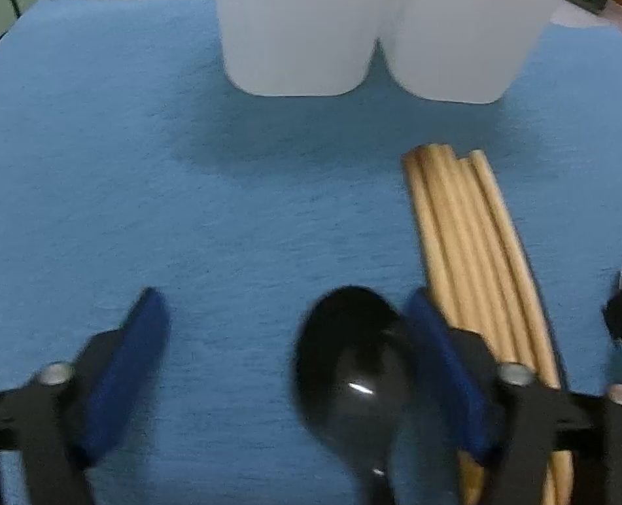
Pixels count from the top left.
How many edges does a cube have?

A cube has 12 edges.

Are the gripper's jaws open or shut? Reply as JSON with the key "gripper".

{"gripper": "open"}

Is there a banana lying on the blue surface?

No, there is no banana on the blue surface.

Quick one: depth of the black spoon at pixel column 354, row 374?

It's 10.7 centimeters away.

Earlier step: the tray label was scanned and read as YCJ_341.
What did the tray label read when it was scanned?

YCJ_341

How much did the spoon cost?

Can't tell from the photo.

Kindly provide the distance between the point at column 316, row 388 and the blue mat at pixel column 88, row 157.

Straight line: 12.8 centimeters.

